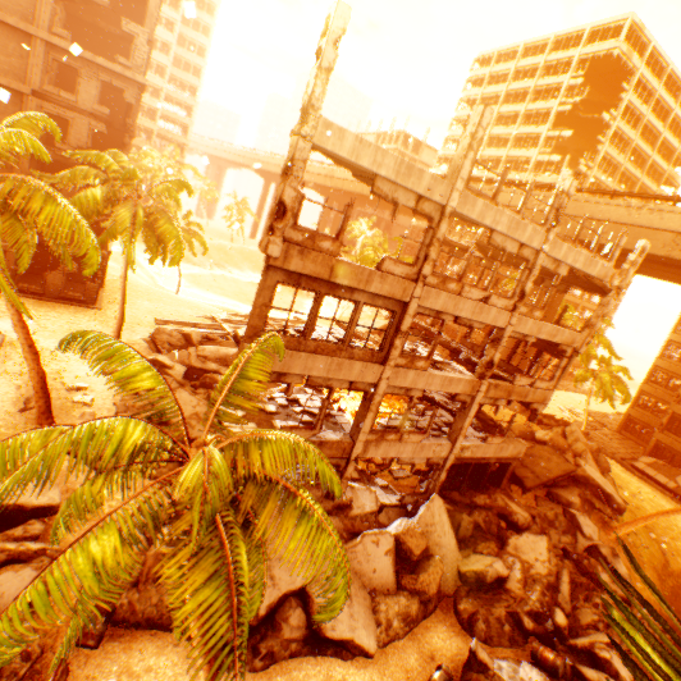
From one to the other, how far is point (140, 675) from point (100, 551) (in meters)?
7.51

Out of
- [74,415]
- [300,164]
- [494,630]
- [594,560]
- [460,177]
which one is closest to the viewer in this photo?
[300,164]

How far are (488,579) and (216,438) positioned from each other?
12420mm

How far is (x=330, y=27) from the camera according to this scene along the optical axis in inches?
366

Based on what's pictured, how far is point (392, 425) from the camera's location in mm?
17057

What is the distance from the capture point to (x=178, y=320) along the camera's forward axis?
3320 centimetres

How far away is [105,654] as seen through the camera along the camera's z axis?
10.6 metres

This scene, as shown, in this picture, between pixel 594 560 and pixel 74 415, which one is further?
pixel 74 415

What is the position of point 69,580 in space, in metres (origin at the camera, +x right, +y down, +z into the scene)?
(-3.23, 2.88, 5.21)

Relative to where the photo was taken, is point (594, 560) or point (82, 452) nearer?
point (82, 452)

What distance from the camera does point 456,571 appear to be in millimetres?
15197

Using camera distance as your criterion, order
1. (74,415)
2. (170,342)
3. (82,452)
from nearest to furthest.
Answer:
(82,452) → (74,415) → (170,342)

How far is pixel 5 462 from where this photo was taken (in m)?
6.19

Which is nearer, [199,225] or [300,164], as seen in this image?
[300,164]

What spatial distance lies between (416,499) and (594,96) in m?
62.4

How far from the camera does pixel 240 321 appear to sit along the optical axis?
3833 cm

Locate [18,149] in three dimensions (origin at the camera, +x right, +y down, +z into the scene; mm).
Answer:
(-10653, -6390, 14372)

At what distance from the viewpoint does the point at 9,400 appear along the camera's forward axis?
57.9 ft

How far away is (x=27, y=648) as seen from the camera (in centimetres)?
981

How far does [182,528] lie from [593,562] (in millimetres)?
16711

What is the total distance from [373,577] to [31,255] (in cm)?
1588

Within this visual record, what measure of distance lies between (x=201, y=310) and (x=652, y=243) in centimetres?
3536

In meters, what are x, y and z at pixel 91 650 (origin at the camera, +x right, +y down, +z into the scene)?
(-6.03, 7.57, 10.57)
